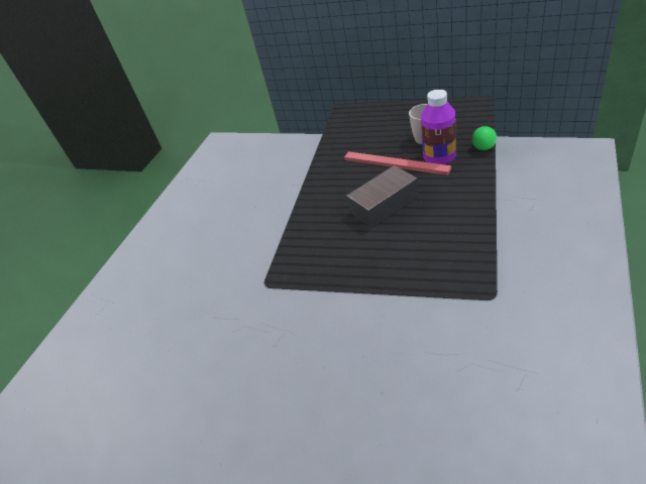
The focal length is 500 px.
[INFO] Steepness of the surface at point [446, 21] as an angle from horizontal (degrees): 90
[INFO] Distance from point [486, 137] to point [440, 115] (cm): 9
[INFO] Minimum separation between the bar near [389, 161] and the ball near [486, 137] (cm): 6
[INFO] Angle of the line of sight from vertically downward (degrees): 47
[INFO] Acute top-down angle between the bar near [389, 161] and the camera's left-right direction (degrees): 28
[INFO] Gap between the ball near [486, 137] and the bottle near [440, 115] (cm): 3
